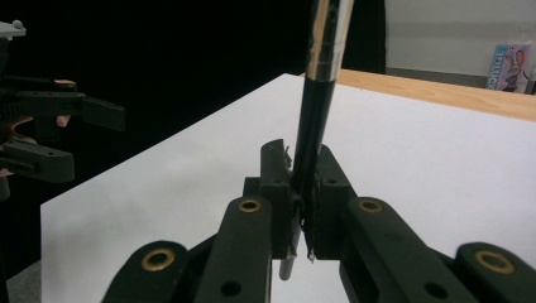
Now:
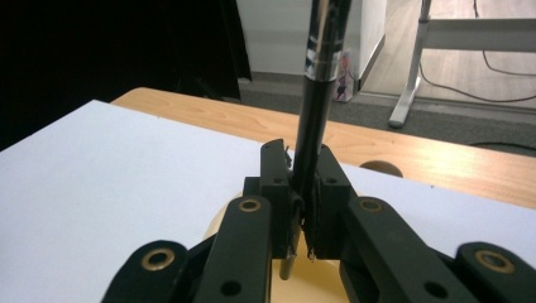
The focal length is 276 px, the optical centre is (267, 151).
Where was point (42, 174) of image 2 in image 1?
[266, 128]
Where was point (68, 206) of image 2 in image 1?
hidden
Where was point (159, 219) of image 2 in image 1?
[411, 177]
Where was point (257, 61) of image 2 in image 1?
[396, 56]
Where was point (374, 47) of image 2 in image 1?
out of view
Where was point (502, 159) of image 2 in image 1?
out of view
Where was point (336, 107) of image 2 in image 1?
hidden
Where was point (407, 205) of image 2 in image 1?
out of view
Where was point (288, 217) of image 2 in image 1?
on the gripper
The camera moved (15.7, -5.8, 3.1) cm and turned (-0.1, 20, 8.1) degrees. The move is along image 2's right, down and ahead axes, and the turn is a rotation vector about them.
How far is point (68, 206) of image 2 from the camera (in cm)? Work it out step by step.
Same point in image 1: hidden, so can't triangulate
Depth: about 31.9 cm
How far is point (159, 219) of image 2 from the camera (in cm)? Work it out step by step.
Same point in image 1: (411, 177)
Lens distortion: small
With the camera's turn undone = (411, 177) rotated by (0.1, -20, -8.1) degrees = (306, 162)
Parallax in x = 306 - 159 = 147 px
Pixels from centre = 306 - 267 = 39 px
Depth = (focal length * move right - pixels from centre * move ahead) / parallax = (276 * 15.7 - 39 * 3.1) / 147 = (4333.2 - 120.9) / 147 = 4212.3 / 147 = 28.7 cm
